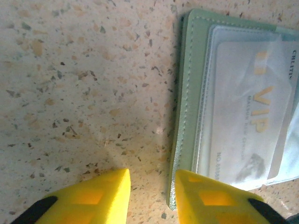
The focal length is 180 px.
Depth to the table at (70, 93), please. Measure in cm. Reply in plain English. Seen from the camera, the table at (70, 93) lies at a depth of 7.3 cm.
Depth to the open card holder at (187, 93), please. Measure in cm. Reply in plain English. Seen from the camera, the open card holder at (187, 93) lies at a depth of 9.0 cm.
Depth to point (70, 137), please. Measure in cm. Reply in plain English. Seen from the camera, point (70, 137) lies at a depth of 7.7 cm.
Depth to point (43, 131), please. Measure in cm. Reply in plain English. Seen from the camera, point (43, 131) lies at a depth of 7.3 cm.
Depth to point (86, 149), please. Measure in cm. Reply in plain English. Seen from the camera, point (86, 149) lies at a depth of 8.2 cm.
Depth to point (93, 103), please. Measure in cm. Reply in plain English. Seen from the camera, point (93, 103) lies at a depth of 7.7 cm.
